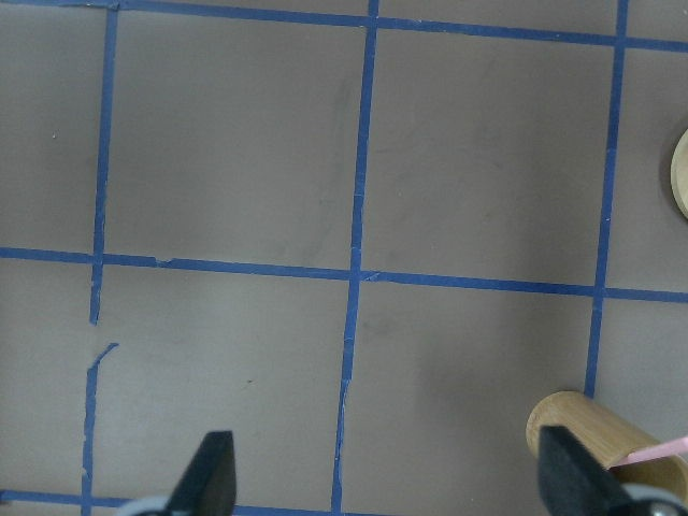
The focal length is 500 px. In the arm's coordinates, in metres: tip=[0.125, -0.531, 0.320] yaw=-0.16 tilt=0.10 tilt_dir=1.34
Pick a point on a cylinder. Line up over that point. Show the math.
Cylinder: pixel (592, 430)
Where the gripper would land: (357, 321)
Offset right in the picture: about 0.186 m
Offset up in the picture: about -0.080 m
Picture right, in the arm's axes = (cos(yaw), sin(yaw)) = (cos(-0.16), sin(-0.16)) = (0.987, -0.159)
Picture up, in the arm's axes = (-sin(yaw), cos(yaw)) = (0.159, 0.987)
Move = offset right * picture right + offset up * picture up = 0.186 * (0.987, -0.159) + (-0.080) * (0.159, 0.987) = (0.171, -0.109) m
Target = tip + move = (0.125, -0.531) + (0.171, -0.109) = (0.296, -0.640) m
Length of the move = sqrt(0.171^2 + (-0.109)^2) = 0.203 m
Lined up to begin with (within 0.02 m)? 0.203 >= 0.02, so no
